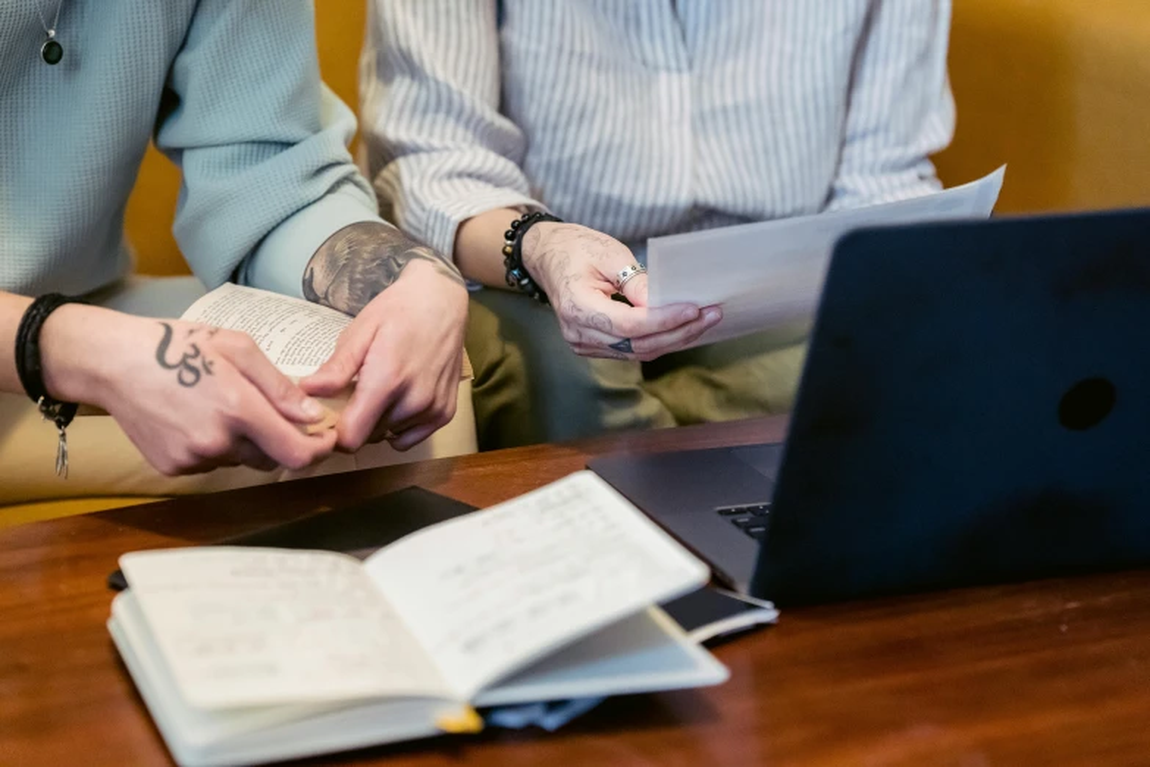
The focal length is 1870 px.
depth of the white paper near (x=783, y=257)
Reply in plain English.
It's about 1.084 m away.
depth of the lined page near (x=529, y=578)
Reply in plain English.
It's about 0.900 m away.
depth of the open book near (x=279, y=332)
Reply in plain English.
It's about 1.204 m away.
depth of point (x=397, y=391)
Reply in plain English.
It's about 1.145 m away.
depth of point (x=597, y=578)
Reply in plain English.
It's about 0.891 m away.
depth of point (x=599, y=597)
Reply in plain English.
It's about 0.878 m away.
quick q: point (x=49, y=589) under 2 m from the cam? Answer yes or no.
Yes.
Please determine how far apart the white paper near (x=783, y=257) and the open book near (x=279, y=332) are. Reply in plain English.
Somewhere around 0.336 m.
